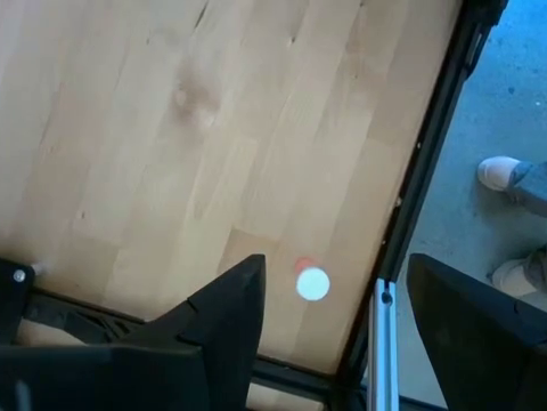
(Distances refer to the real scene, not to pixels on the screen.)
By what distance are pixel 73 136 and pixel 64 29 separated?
96mm

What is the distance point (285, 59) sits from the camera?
35.5cm

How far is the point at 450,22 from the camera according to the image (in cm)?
36.4

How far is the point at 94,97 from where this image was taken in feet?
1.141

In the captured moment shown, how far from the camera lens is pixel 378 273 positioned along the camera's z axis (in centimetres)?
36.7

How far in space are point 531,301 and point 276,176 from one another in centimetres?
130.3

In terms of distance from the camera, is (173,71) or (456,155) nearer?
(173,71)

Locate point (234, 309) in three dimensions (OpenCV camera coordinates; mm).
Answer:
(-8, 20, 73)

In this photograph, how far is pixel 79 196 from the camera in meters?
0.351

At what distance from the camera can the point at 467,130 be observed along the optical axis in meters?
1.239

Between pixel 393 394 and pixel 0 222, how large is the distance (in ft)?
1.234

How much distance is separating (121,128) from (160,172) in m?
0.053

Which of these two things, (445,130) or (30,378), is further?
(445,130)

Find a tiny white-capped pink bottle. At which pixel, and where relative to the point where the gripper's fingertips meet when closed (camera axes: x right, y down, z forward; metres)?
[312,283], offset (0.015, 0.044, 0.194)

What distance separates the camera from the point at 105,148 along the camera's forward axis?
35.0 centimetres

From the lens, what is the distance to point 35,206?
350mm

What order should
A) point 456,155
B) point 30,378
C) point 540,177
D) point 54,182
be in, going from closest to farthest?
point 30,378 → point 54,182 → point 540,177 → point 456,155

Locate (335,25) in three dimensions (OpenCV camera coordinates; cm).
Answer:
(6.1, -17.5, 35.6)
